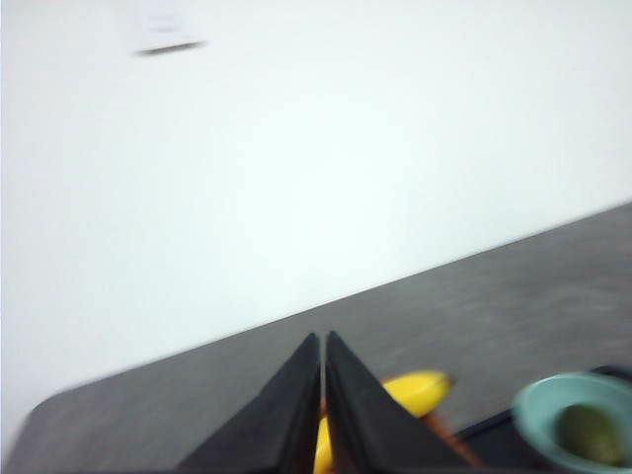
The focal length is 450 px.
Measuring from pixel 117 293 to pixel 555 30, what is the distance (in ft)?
2.938

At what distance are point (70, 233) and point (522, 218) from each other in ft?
2.702

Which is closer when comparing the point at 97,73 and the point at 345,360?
the point at 345,360

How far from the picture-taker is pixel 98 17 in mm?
608

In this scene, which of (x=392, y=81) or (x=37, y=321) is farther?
(x=392, y=81)

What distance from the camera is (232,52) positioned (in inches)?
26.39

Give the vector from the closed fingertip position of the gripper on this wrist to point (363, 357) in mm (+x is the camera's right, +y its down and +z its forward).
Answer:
(57, 142, 517)

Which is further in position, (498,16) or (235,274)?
(498,16)

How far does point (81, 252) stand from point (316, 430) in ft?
2.127

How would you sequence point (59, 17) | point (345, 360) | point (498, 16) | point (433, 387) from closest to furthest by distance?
point (345, 360) → point (433, 387) → point (59, 17) → point (498, 16)

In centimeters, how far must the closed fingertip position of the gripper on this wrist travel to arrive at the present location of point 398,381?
33.7

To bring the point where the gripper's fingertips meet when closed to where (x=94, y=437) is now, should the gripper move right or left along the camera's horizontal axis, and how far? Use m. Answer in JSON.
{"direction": "left", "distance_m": 0.299}

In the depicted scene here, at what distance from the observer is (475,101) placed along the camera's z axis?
818mm

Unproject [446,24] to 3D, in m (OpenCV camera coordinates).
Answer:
(0.210, -0.363, 0.767)

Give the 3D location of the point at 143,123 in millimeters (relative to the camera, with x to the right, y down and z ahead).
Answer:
(-260, -165, 653)

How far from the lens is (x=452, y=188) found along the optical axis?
845mm

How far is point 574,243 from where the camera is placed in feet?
2.864

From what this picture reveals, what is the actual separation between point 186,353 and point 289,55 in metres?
0.504

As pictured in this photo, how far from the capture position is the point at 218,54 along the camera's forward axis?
0.665 m

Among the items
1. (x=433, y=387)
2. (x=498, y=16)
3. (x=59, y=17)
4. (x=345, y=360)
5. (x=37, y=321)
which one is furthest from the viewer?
(x=498, y=16)

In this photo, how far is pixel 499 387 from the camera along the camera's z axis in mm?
544

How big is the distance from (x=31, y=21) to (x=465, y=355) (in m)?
0.726

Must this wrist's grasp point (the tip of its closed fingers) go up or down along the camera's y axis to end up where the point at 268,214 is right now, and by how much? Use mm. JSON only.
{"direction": "up", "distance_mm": 67}

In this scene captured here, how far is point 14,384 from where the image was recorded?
2.181 ft

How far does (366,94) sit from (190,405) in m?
0.548

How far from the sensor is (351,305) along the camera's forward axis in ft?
2.592

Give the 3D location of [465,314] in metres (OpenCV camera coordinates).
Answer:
(0.222, 0.120, 0.702)
